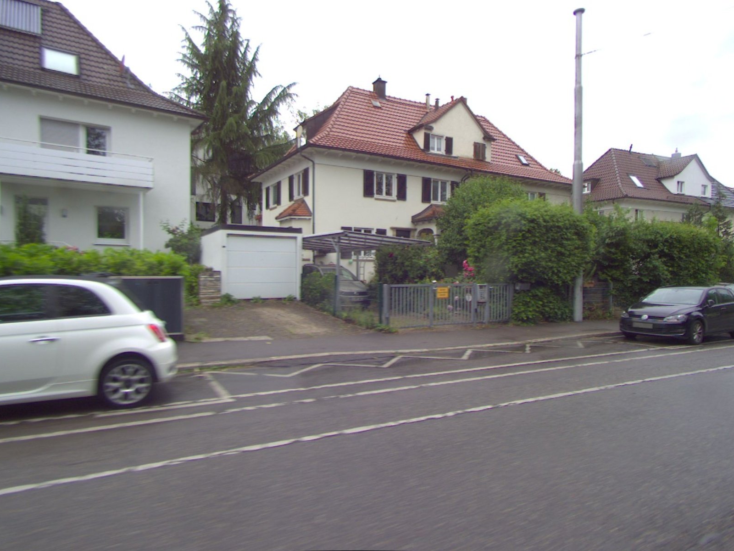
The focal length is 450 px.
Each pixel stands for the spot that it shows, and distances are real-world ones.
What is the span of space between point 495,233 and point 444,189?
12.2 metres

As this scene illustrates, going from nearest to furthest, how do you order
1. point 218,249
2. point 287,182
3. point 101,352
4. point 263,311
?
point 101,352 → point 263,311 → point 218,249 → point 287,182

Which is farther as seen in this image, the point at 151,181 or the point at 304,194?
the point at 304,194

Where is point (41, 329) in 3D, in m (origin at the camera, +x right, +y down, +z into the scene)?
(-3.53, 0.56, 4.83)

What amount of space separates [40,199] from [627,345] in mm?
19100

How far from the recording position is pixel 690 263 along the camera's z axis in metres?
18.8

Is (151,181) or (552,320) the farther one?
(151,181)

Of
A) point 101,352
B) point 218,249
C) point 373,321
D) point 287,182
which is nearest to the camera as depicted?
point 101,352

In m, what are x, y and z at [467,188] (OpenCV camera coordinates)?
(4.64, -3.87, 20.98)

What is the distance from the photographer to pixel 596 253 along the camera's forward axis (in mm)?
16503

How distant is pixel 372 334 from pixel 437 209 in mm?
11460

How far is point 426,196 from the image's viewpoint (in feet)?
80.8

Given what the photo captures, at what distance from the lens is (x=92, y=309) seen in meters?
5.10

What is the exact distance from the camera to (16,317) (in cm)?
476

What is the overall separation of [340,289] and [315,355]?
5.02 m

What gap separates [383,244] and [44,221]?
11974 mm

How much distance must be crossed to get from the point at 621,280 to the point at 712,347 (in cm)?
653

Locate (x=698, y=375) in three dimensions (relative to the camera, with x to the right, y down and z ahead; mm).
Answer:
(5288, 1541, 7307)

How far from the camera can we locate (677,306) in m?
11.8

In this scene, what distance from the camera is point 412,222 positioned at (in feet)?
79.5

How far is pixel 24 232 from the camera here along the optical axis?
539 inches

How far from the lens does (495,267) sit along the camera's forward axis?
14002 millimetres

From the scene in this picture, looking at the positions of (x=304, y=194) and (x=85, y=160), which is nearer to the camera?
(x=85, y=160)
